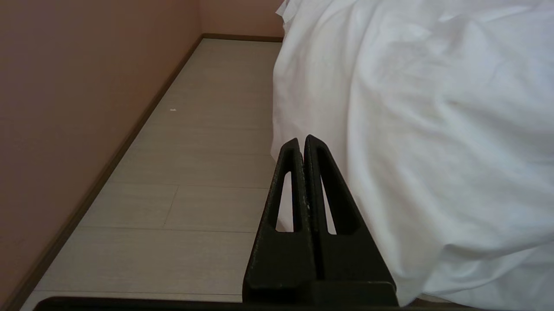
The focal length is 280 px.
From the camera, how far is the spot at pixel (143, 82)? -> 137.7 centimeters
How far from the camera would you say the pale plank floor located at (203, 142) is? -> 132.1 centimeters
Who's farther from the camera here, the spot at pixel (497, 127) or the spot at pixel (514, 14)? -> the spot at pixel (514, 14)
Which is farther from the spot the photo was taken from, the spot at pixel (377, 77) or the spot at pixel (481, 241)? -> the spot at pixel (377, 77)
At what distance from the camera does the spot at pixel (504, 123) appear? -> 25.0 centimeters
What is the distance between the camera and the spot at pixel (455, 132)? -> 24.4 centimeters
